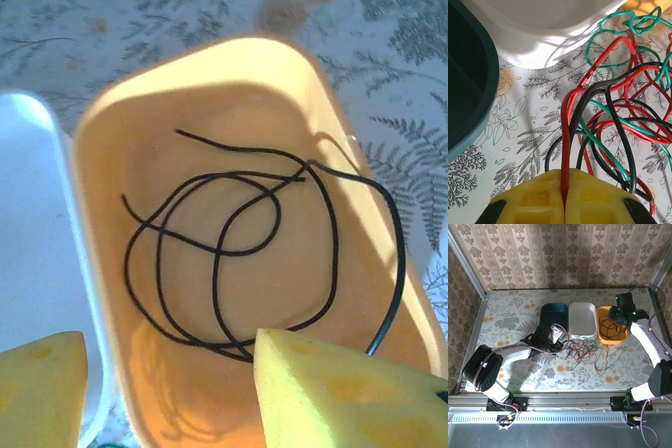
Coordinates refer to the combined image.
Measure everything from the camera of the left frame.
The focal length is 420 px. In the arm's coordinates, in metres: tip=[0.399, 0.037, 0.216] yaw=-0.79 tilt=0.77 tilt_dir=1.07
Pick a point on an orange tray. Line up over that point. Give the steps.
Orange tray: at (141, 151)
Spot straight below the gripper: (245, 329)
Offset right in the picture ≈ -0.069 m
Offset up in the picture ≈ 0.132 m
Picture right, in the arm's axes = (cos(yaw), sin(yaw)) = (cos(-0.79), sin(-0.79)) = (0.704, -0.710)
Picture up, in the arm's axes = (-sin(yaw), cos(yaw)) = (0.710, 0.704)
Move = offset right · picture right + offset up · picture up = -0.069 · (0.704, -0.710) + 0.132 · (0.710, 0.704) = (0.045, 0.142) m
Goal = tip + move = (0.399, 0.037) + (0.045, 0.142) = (0.444, 0.179) m
Length of the move = √(0.045² + 0.142²) = 0.149 m
Lined up already (within 0.02 m)? 0.149 ≥ 0.02, so no
